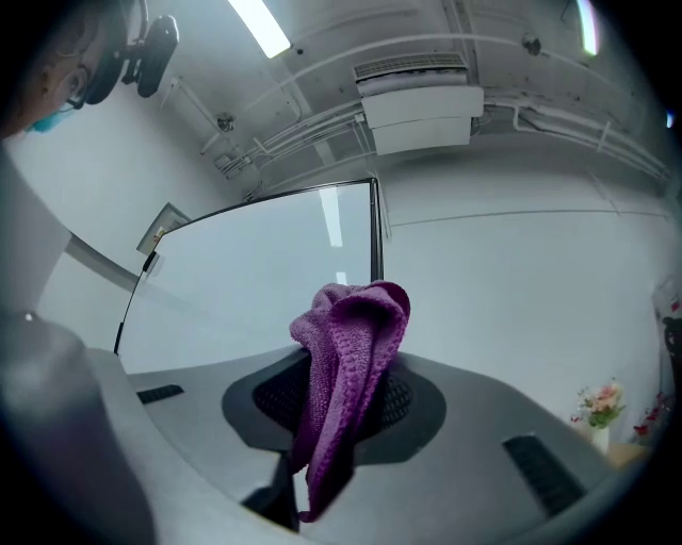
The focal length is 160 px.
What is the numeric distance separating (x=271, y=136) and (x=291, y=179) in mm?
553

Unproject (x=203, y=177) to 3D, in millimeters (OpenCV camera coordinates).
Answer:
(-1601, -1079, 1444)

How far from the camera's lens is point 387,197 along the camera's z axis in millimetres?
1272

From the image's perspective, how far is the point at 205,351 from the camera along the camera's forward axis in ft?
0.875

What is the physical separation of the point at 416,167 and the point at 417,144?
0.808 ft

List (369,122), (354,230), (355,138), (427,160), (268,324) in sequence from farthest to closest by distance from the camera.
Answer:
(355,138) > (427,160) > (369,122) > (354,230) > (268,324)

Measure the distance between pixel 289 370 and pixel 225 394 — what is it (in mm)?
30

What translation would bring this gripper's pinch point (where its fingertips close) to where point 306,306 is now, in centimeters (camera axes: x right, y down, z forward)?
(-4.6, 1.3, 16.1)

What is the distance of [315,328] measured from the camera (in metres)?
0.089

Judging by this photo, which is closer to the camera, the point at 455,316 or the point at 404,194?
the point at 455,316

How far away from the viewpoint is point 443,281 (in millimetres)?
821

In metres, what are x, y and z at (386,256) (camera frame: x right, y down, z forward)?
(0.321, -0.076, 1.031)

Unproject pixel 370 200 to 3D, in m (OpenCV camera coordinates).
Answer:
(0.075, -0.152, 0.347)

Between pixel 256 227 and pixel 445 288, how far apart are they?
0.944m

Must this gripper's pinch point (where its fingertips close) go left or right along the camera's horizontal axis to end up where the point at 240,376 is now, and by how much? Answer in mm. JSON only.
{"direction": "left", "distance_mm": 35}

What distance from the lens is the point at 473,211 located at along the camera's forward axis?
0.905 metres

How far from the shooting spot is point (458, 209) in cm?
96.3

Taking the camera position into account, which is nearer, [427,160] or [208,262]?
[208,262]

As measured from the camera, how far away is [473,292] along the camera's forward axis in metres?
0.726

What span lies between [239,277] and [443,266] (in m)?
0.999

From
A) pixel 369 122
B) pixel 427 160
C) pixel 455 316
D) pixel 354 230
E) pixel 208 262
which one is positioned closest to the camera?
pixel 354 230

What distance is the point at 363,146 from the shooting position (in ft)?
4.798

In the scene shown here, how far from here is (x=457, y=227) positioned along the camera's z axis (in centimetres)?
91.4

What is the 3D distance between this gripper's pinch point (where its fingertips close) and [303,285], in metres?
0.191

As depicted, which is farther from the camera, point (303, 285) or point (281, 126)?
point (281, 126)

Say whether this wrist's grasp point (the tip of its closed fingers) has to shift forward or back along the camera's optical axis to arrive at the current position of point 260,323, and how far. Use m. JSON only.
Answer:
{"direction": "forward", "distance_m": 0.167}

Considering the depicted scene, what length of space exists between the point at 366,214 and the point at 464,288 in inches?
31.57
